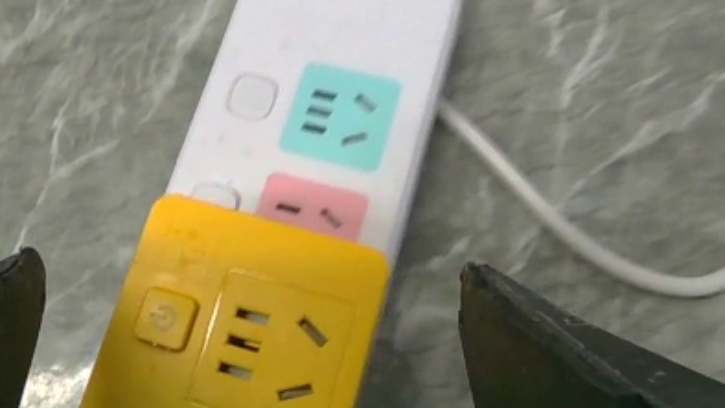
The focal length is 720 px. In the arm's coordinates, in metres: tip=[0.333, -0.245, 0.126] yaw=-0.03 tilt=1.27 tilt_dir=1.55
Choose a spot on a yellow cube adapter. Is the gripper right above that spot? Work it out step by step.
Yellow cube adapter: at (234, 351)
Going straight down, the gripper lands at: (256, 295)
Offset right in the image ≈ -0.005 m
Offset up in the image ≈ -0.012 m
Image right, in the arm's axes = (cos(yaw), sin(yaw)) = (cos(-0.03), sin(-0.03)) = (1.000, -0.030)
Image up, in the arm's axes = (-sin(yaw), cos(yaw)) = (0.030, 1.000)
Move = offset right × image right + offset up × image up = -0.005 × (1.000, -0.030) + (-0.012) × (0.030, 1.000) = (-0.005, -0.012) m
Goal = tip + move = (0.333, -0.245) + (-0.005, -0.012) = (0.328, -0.257) m
Length of the move = √((-0.005)² + (-0.012)²) = 0.013 m
Lined up (within 0.02 m)? 0.013 < 0.02, so yes
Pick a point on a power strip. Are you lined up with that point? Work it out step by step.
Power strip: at (308, 135)
Going straight down, the gripper lands at: (256, 295)
Offset right in the image ≈ 0.011 m
Offset up in the image ≈ 0.069 m
Image right, in the arm's axes = (cos(yaw), sin(yaw)) = (cos(-0.03), sin(-0.03)) = (1.000, -0.030)
Image up, in the arm's axes = (-sin(yaw), cos(yaw)) = (0.030, 1.000)
Move = offset right × image right + offset up × image up = 0.011 × (1.000, -0.030) + 0.069 × (0.030, 1.000) = (0.013, 0.069) m
Goal = tip + move = (0.333, -0.245) + (0.013, 0.069) = (0.346, -0.176) m
Length of the move = √(0.013² + 0.069²) = 0.070 m
Lined up (within 0.02 m)? 0.070 ≥ 0.02, so no
